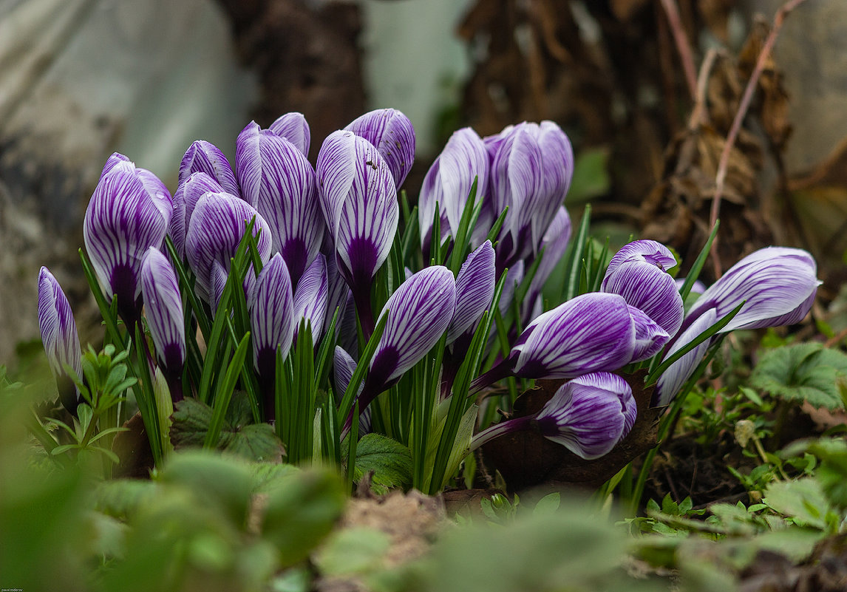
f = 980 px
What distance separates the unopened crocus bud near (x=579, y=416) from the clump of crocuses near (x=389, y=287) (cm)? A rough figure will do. 7 cm
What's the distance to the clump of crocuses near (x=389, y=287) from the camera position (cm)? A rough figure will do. 28 cm
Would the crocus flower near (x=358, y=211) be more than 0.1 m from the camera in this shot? yes
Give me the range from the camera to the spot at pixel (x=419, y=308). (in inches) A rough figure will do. 10 in
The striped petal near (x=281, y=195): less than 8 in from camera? no
